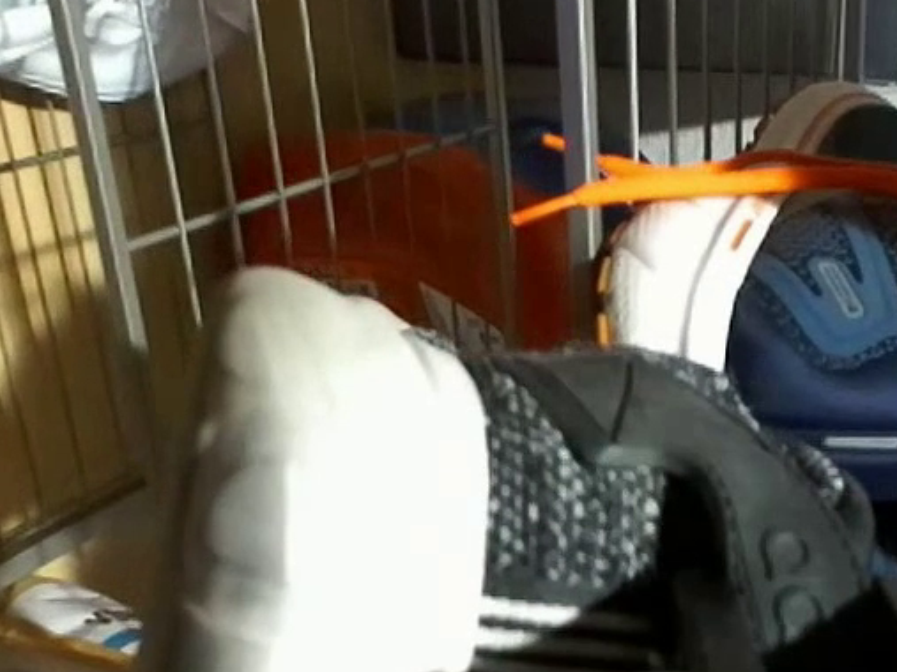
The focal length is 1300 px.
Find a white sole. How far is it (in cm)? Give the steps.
Pixel: (312, 628)
Edge pixels: (159, 568), (476, 629)
Apparent span = √((476 - 159)² + (629 - 568)²) = 323 px
Real span ≈ 4.0 cm
Depth = focal length · real span / apparent span = 1300 · 4.0 / 323 = 16.1 cm
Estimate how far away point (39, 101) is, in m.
0.708
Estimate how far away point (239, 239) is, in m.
0.827
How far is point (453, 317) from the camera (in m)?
0.801
